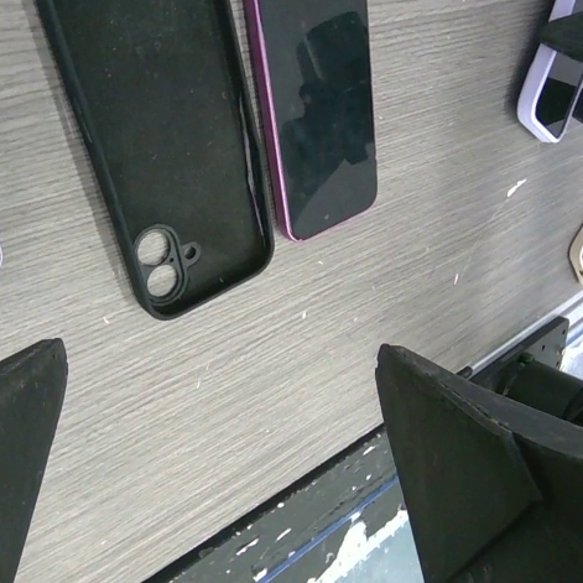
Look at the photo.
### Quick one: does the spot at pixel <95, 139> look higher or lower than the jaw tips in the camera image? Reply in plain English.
The spot at pixel <95, 139> is higher in the camera image.

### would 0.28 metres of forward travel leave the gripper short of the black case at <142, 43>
no

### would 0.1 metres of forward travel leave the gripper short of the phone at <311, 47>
yes

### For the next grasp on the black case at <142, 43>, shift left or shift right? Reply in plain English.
Measured against the claw, the black case at <142, 43> lies left.

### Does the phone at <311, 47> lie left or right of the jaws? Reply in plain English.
The side of the gripper that the phone at <311, 47> is on is the right.

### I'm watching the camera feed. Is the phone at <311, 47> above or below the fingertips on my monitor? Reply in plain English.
In the photo, the phone at <311, 47> is above the fingertips.

